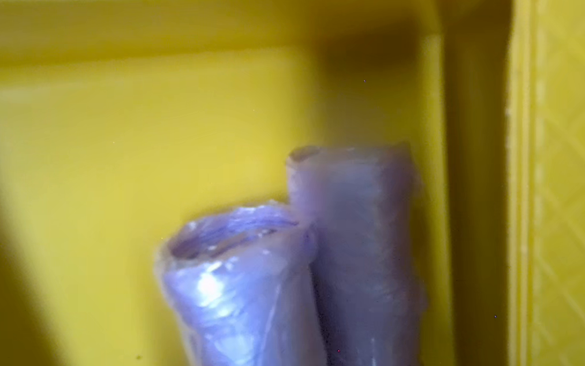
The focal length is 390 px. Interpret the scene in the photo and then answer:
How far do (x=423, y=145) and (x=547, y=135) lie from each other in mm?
91

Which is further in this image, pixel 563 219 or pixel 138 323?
pixel 138 323

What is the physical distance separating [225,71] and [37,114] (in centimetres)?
4.6

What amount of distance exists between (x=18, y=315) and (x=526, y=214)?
12.1 centimetres

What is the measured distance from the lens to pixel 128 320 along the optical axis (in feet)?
0.379

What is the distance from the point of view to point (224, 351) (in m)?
0.089

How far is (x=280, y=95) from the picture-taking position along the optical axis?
0.129 meters

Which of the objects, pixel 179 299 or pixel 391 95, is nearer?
pixel 179 299

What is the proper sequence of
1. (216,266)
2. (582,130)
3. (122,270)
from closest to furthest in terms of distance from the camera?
(582,130) → (216,266) → (122,270)

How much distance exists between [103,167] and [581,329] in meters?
0.116

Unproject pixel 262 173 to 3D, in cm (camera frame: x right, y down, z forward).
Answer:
(-0.8, -0.3, 12.9)

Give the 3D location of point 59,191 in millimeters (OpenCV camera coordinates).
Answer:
(-56, 3, 106)

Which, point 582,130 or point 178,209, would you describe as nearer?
point 582,130

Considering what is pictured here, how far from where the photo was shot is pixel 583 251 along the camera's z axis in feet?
0.209

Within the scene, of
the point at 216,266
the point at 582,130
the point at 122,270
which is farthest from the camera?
the point at 122,270

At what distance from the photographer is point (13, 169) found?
10.2cm

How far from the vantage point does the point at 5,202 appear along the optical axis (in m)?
0.102

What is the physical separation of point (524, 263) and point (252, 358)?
64 millimetres

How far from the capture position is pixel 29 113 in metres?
0.102

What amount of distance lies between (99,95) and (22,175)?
0.024 m

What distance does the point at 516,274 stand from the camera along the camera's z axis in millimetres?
77

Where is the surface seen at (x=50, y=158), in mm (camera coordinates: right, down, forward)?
(-57, -5, 105)

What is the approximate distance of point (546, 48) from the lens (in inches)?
2.59
